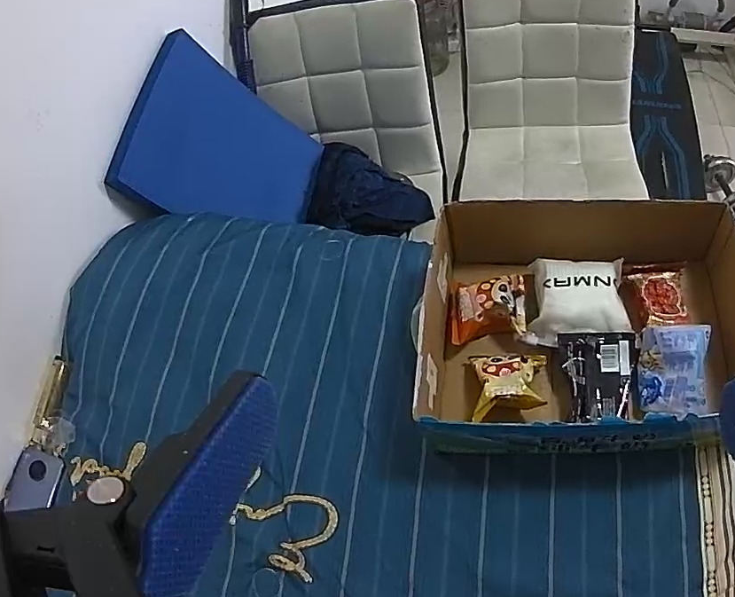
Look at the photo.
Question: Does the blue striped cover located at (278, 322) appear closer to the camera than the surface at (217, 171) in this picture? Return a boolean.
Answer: true

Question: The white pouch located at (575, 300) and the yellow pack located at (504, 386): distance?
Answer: 13.1 centimetres

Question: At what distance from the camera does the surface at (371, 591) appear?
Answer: 50.3 centimetres

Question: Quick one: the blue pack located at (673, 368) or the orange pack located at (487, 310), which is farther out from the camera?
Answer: the orange pack

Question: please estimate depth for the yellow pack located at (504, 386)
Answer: 54.6 centimetres

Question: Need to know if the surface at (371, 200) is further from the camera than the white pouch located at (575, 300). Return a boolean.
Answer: true

